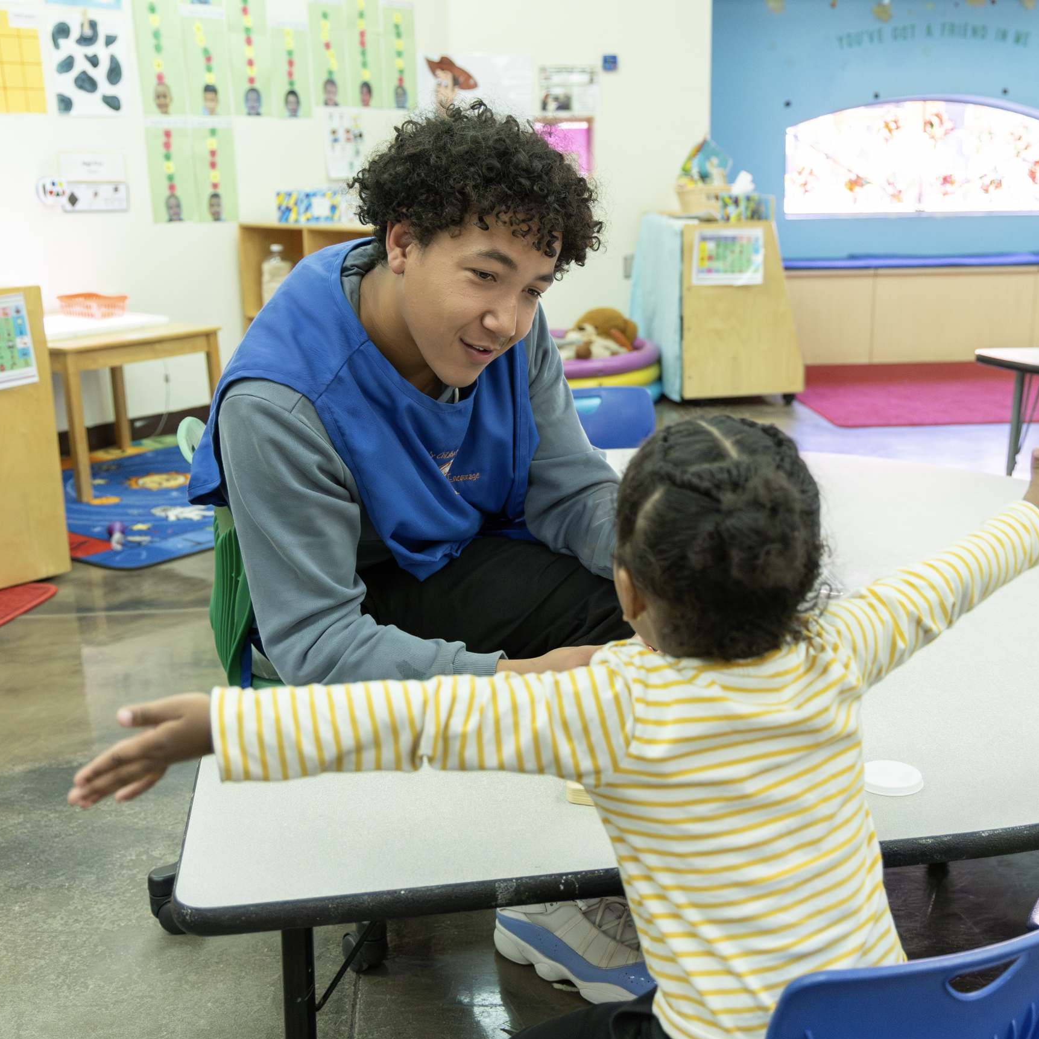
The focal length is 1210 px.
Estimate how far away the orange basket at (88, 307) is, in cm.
491.4
